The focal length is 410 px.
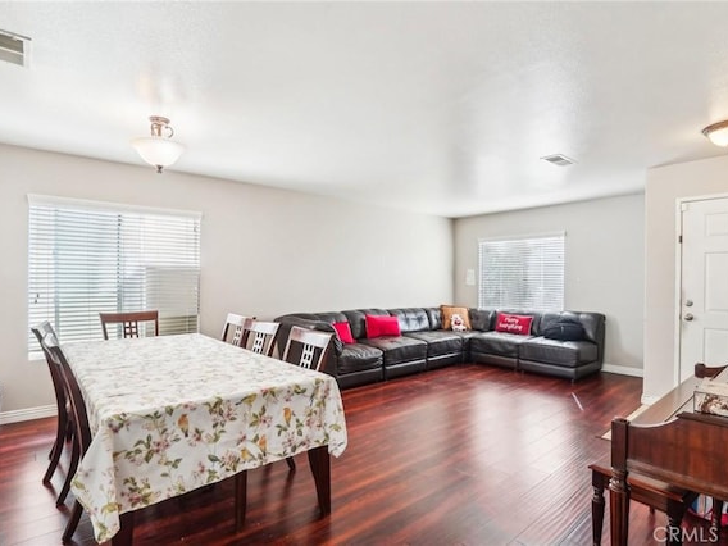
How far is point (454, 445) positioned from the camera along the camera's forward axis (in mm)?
3123

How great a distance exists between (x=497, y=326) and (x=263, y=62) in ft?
17.4

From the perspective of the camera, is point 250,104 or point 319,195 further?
point 319,195

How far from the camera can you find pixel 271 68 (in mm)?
2205

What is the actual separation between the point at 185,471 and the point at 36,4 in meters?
2.03

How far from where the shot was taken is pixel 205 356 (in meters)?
2.64

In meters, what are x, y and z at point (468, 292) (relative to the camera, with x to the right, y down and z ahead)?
(1.92, 0.36, 7.45)

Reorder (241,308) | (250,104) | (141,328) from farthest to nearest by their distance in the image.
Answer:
1. (241,308)
2. (141,328)
3. (250,104)

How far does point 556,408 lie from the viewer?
158 inches

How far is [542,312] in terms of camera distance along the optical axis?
6139 mm

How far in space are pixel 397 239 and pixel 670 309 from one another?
12.4ft

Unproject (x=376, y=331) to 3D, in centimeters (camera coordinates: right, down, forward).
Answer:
(17, 83, 579)

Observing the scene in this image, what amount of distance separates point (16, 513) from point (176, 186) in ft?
10.4

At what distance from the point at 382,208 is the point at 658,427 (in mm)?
5305

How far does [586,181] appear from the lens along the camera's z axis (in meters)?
4.68

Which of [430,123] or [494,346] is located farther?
[494,346]

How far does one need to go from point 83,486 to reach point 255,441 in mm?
643

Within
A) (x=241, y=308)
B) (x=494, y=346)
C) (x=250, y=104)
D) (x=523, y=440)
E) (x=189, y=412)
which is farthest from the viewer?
(x=494, y=346)

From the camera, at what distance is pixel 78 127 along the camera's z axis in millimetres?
3095

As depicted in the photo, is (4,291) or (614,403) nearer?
(4,291)

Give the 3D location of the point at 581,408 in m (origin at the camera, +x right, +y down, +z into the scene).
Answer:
(2.15, 1.34, 4.00)

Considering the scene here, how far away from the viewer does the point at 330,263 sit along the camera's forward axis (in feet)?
19.0

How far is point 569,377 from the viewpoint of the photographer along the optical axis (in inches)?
197
